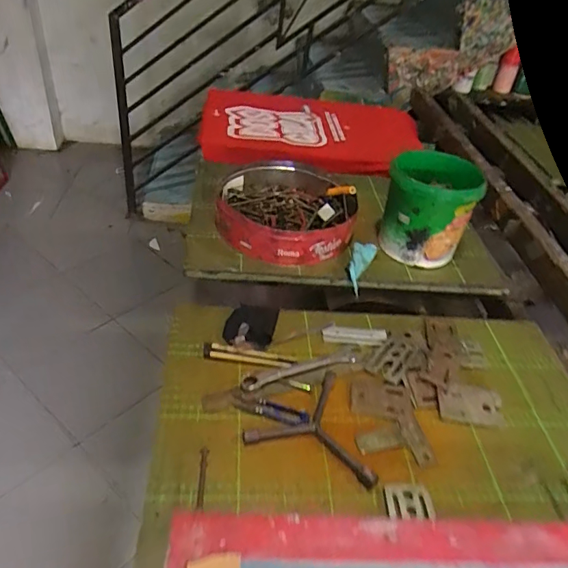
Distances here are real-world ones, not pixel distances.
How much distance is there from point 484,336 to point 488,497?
280 mm

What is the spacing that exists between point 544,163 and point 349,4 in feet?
3.61

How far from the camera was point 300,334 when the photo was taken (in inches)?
27.79

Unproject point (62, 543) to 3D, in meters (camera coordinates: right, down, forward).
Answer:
(-0.624, 0.732, 1.338)

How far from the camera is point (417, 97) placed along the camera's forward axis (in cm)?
140.5

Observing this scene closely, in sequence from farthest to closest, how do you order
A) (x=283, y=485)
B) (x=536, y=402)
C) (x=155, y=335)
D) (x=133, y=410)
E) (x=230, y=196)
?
(x=155, y=335) → (x=133, y=410) → (x=230, y=196) → (x=536, y=402) → (x=283, y=485)

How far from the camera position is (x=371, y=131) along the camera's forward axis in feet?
4.48

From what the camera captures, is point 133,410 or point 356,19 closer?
point 133,410

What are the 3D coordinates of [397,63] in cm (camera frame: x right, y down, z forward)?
(45.4, -88.4, 190.1)

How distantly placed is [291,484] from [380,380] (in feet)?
0.65

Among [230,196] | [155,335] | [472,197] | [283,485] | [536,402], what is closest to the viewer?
[283,485]

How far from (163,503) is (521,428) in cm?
45.6

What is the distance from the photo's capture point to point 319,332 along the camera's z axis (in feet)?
2.35

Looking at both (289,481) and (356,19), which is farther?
(356,19)

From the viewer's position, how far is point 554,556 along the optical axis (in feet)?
1.54

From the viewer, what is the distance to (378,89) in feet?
7.10

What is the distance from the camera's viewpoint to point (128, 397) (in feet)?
5.76

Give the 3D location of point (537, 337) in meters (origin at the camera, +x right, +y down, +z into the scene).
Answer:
(0.404, 0.084, 0.756)

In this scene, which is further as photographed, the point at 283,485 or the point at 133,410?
the point at 133,410

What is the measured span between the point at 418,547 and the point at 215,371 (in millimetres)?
313

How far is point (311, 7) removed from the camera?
6.087 feet

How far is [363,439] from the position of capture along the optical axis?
0.58 m

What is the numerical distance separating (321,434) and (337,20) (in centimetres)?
184.6
